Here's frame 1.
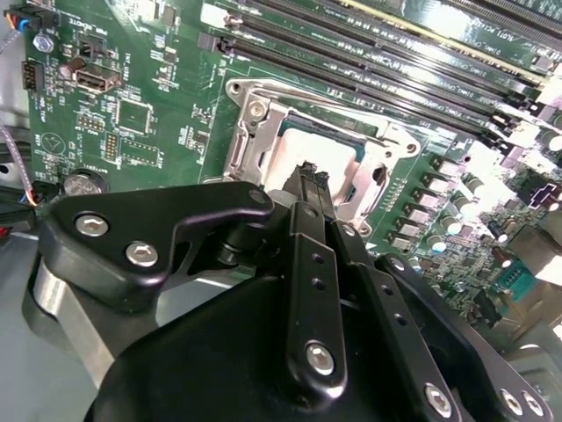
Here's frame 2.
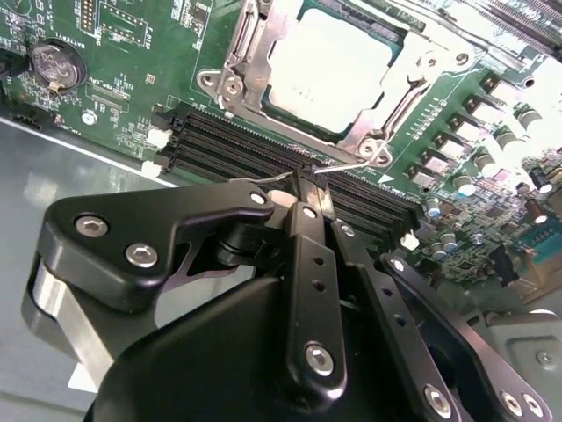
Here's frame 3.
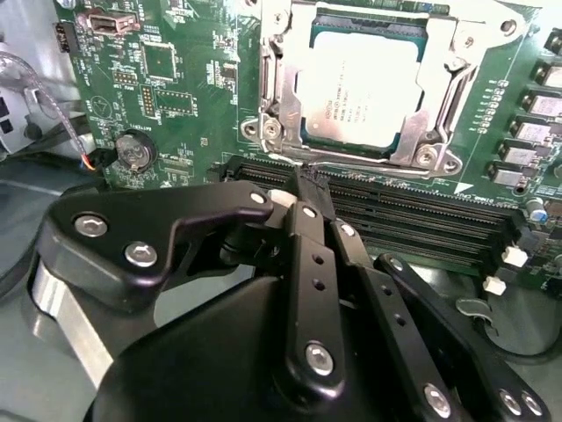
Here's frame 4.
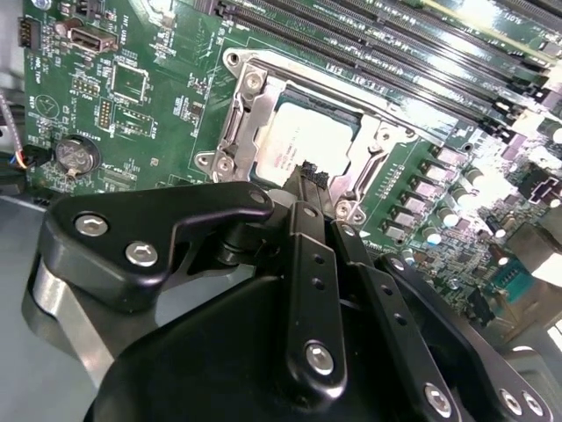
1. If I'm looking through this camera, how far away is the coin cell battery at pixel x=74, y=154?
Looking through the camera, the coin cell battery at pixel x=74, y=154 is about 18.7 cm away.
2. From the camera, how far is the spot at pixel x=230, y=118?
The distance from the camera to the spot at pixel x=230, y=118 comes out to 17.1 cm.
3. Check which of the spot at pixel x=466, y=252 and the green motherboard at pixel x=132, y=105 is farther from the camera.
Out of the spot at pixel x=466, y=252 and the green motherboard at pixel x=132, y=105, the one further from the camera is the spot at pixel x=466, y=252.
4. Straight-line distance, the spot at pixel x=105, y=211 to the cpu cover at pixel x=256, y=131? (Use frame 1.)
The spot at pixel x=105, y=211 and the cpu cover at pixel x=256, y=131 are 10.4 cm apart.
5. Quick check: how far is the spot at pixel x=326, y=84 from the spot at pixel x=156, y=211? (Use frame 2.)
Going straight from the spot at pixel x=326, y=84 to the spot at pixel x=156, y=211 covers 9.5 cm.
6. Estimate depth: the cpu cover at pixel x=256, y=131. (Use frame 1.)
Seen from the camera, the cpu cover at pixel x=256, y=131 lies at a depth of 17.0 cm.
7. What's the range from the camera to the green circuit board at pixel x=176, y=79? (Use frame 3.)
The distance from the camera to the green circuit board at pixel x=176, y=79 is 16.5 cm.
